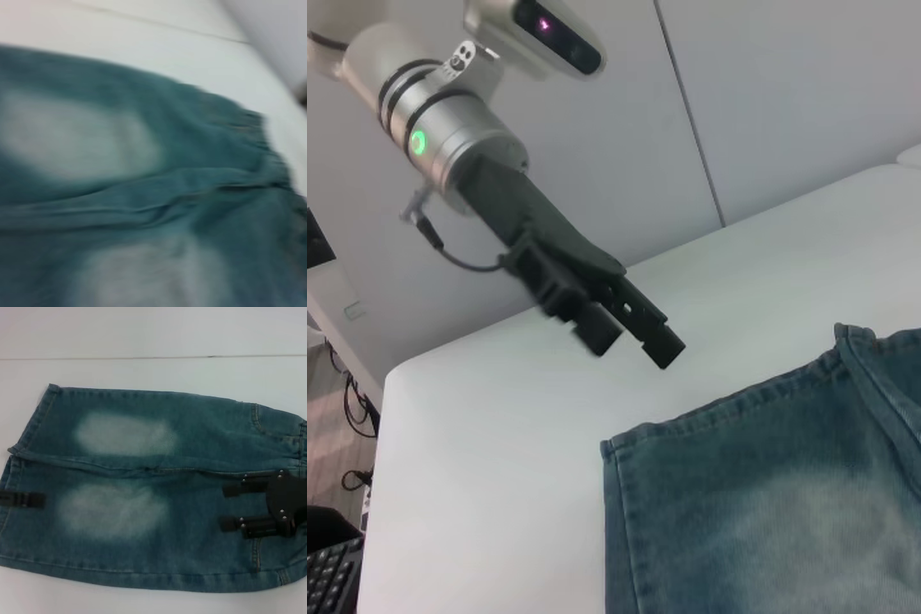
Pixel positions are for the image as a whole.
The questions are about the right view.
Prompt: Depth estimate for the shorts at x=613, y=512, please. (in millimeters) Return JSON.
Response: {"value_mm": 455}

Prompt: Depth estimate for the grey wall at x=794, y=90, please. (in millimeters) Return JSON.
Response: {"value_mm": 853}

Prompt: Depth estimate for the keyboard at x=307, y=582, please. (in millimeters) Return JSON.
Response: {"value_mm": 764}

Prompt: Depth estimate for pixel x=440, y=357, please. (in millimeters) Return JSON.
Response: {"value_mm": 817}

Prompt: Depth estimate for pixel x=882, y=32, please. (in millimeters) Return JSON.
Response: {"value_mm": 850}

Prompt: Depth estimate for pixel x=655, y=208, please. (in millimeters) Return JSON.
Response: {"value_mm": 868}

